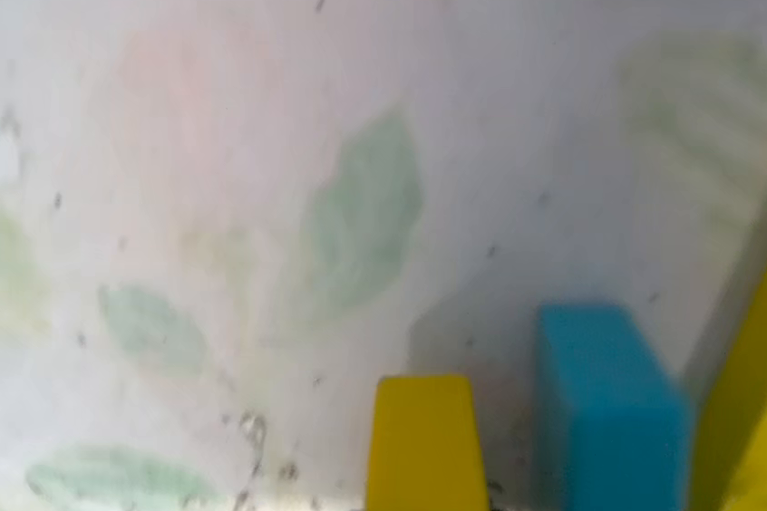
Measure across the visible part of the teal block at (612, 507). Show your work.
Real size ≈ 1.5 cm
Edge pixels: (558, 507), (684, 507)
Apparent size = 684 − 558 = 126 px
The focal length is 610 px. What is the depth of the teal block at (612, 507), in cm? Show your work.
Depth = focal length × real size / apparent size = 610 × 1.5 / 126 = 7.3 cm
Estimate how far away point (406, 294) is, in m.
0.10
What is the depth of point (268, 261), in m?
0.10
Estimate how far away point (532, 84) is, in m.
0.09
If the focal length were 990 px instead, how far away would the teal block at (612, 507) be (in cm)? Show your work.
Depth = focal length × real size / apparent size = 990 × 1.5 / 126 = 11.8 cm
